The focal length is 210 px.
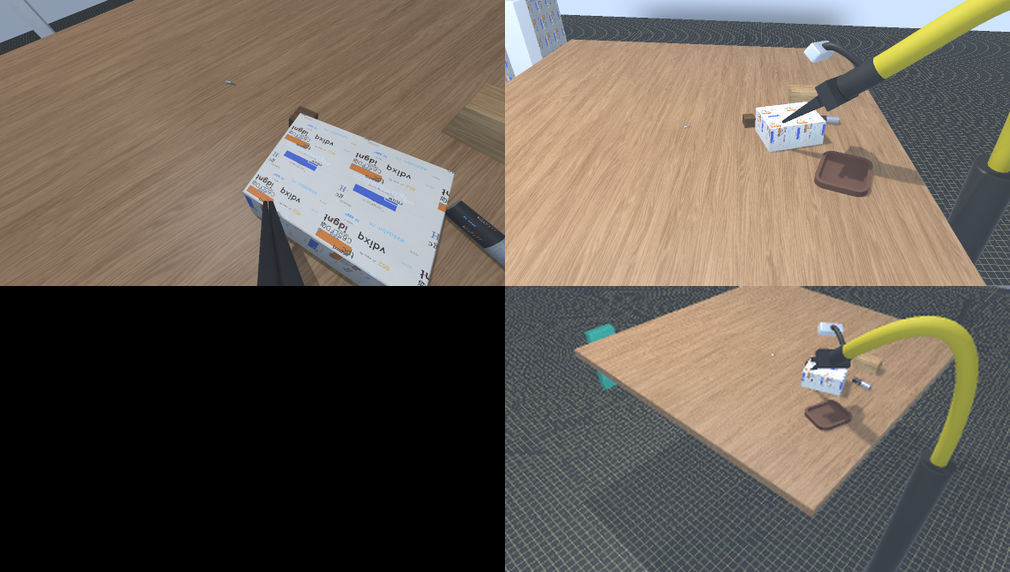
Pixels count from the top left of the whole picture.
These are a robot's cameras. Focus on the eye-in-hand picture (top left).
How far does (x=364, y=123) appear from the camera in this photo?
0.263m

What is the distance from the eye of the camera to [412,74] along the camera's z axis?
29.9cm

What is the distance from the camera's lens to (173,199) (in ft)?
0.795

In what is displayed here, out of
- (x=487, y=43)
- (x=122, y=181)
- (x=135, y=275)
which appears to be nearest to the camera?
(x=135, y=275)

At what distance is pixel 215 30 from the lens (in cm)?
45.8

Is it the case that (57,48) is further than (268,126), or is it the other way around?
(57,48)

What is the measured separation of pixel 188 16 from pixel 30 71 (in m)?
0.382

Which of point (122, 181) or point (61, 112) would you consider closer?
point (122, 181)

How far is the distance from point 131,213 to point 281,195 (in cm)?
18.3

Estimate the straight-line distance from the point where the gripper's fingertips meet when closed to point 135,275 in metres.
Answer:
0.159

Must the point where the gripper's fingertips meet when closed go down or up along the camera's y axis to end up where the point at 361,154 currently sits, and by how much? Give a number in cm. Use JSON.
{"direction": "up", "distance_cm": 3.4}

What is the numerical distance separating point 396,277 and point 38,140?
0.490m

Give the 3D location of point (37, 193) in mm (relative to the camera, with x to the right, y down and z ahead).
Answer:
(-286, 66, 276)

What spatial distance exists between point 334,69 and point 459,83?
0.522ft

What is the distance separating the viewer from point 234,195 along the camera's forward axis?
0.768ft

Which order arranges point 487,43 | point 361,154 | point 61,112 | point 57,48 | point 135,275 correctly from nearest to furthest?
point 361,154 → point 135,275 → point 487,43 → point 61,112 → point 57,48

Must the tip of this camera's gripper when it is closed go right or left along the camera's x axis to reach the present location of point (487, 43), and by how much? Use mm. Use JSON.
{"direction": "right", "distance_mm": 343}

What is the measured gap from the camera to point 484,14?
1.161 ft

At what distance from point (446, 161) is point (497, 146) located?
1.69 inches

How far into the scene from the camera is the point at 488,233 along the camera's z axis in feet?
0.547

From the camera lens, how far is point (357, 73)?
316 mm

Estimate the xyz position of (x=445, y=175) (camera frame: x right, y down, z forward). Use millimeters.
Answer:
(145, 24, 156)

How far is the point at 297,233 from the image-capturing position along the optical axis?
16.4cm

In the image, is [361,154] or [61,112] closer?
[361,154]

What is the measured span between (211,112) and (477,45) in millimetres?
413

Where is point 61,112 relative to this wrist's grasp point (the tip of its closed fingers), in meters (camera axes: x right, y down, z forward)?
(-0.350, -0.099, 0.219)

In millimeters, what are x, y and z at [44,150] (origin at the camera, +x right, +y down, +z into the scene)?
(-321, 11, 320)
